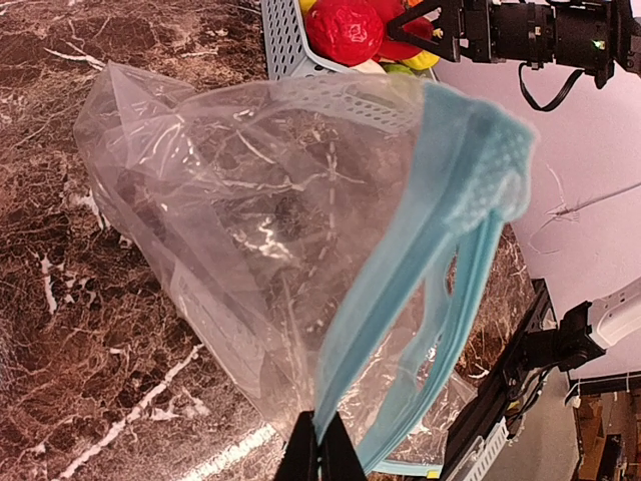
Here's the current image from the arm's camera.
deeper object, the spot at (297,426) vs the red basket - Not in the image
